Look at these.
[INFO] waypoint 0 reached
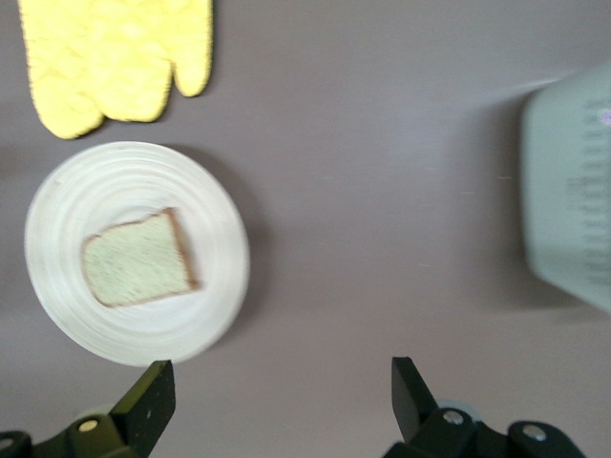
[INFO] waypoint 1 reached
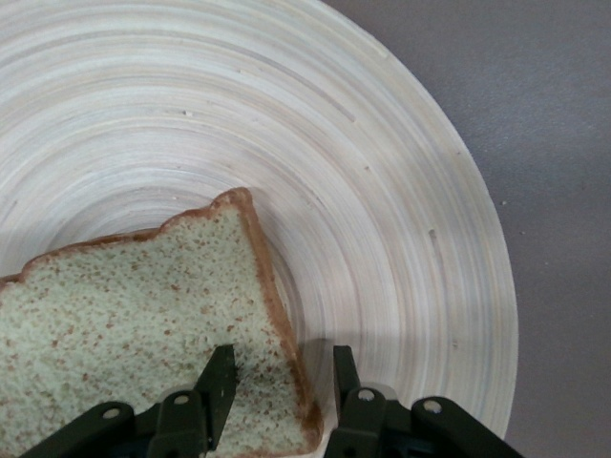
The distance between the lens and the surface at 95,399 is 6.3 in.
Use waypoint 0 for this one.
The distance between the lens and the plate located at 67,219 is 19.5 in.
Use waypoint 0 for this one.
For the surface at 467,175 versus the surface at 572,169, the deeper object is the surface at 467,175.
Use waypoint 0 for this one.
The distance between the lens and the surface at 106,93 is 18.3 in.
